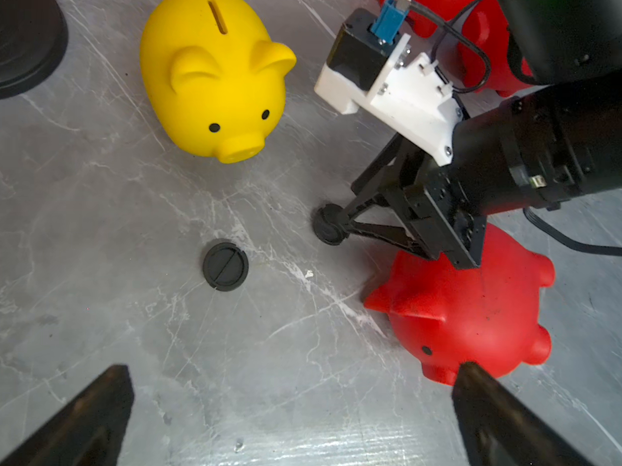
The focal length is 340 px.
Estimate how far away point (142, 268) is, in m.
0.254
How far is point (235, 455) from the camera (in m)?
0.240
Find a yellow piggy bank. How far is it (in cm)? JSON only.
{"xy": [215, 73], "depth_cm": 20.1}
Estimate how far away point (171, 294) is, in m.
0.256
